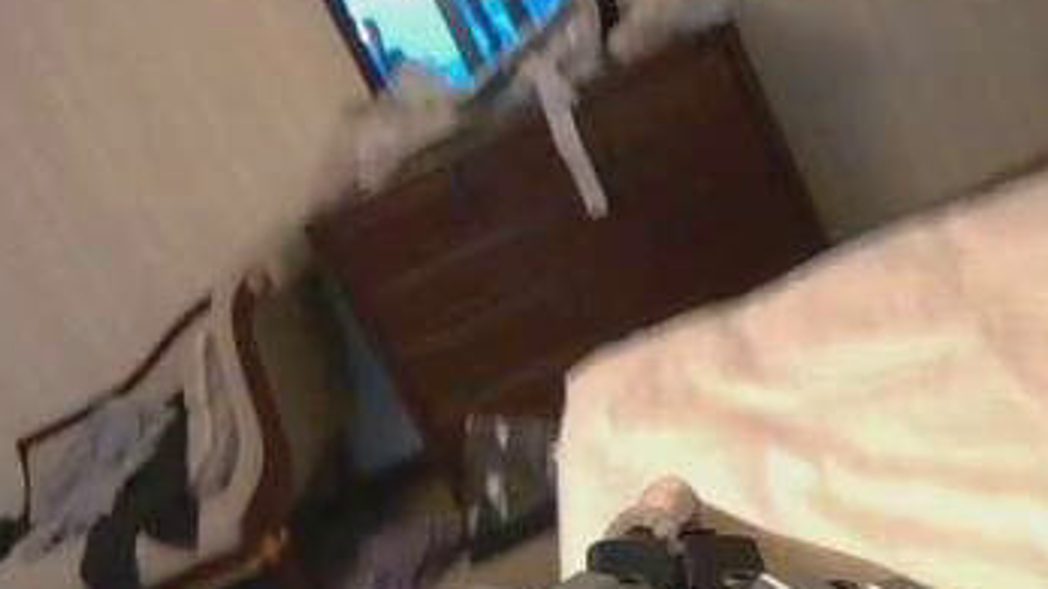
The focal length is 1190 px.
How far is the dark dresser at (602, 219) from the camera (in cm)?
299.9
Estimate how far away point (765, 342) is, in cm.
138.2
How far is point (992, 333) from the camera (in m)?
1.12
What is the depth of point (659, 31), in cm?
293.5
